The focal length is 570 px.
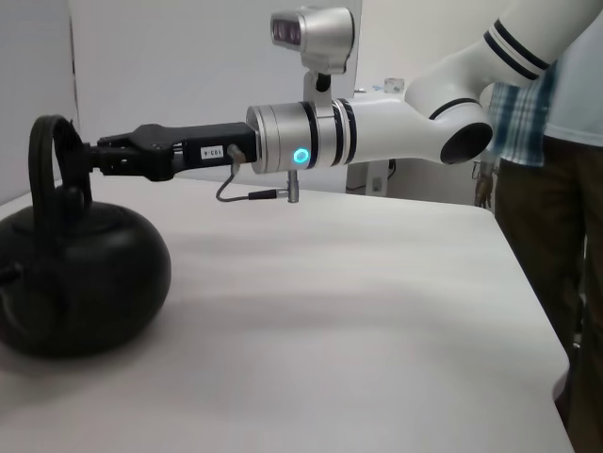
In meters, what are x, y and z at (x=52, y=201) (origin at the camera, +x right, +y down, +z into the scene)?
(-0.155, -0.018, 0.369)

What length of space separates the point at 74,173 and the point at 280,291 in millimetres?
202

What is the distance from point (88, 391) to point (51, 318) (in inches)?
2.02

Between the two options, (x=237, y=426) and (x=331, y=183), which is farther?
(x=331, y=183)

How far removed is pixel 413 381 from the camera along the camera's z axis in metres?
0.392

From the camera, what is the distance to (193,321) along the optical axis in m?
0.456

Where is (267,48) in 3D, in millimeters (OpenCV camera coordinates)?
(-38, -247, 788)

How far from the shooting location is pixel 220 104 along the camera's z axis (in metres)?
0.824

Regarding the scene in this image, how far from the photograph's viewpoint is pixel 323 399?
36.9 centimetres

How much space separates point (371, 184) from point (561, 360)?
4.881 feet

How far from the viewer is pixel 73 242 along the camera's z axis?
375 mm

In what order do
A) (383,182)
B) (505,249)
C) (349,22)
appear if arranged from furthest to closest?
(383,182) → (505,249) → (349,22)

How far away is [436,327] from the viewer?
0.466 metres

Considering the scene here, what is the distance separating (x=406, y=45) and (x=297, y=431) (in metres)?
2.347

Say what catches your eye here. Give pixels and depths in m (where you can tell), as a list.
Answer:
- handle [42, 152]: 0.361 m
- blue light ring [300, 156]

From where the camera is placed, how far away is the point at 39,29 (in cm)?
74.6

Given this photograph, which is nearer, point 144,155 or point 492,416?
point 492,416

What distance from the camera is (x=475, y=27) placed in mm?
2383
